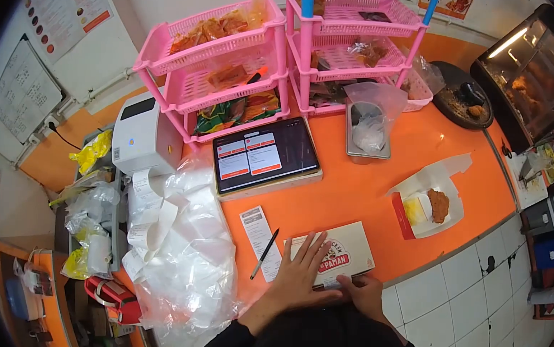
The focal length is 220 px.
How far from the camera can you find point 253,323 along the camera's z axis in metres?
0.329

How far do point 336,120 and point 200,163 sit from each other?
0.403m

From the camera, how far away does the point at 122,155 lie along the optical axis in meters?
0.474

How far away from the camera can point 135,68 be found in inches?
12.95

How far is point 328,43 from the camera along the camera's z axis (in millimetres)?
547

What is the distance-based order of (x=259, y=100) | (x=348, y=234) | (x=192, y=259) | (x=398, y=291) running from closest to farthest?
(x=348, y=234)
(x=192, y=259)
(x=259, y=100)
(x=398, y=291)

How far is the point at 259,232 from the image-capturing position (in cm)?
50.9

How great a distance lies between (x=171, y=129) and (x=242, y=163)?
23.7cm

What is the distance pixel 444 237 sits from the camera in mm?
583

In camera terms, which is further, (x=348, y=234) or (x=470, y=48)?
(x=470, y=48)

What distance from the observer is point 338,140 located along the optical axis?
608 millimetres

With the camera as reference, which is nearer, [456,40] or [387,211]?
[387,211]

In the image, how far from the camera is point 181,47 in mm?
385

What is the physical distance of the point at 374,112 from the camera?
1.786 feet

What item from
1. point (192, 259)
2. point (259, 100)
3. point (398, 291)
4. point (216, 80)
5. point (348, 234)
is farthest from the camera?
point (398, 291)

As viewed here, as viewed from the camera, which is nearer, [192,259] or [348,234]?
[348,234]

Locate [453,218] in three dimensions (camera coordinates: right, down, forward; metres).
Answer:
(0.493, 0.128, 0.465)

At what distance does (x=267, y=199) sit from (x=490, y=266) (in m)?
1.965

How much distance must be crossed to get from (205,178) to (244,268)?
24.9 centimetres

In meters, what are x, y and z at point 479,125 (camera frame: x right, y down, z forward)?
(0.725, -0.186, 0.529)

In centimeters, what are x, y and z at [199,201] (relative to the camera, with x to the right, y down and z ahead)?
(-20.0, 6.9, 53.5)

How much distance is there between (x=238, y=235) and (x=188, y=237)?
0.125 meters

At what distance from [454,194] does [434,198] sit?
70 mm
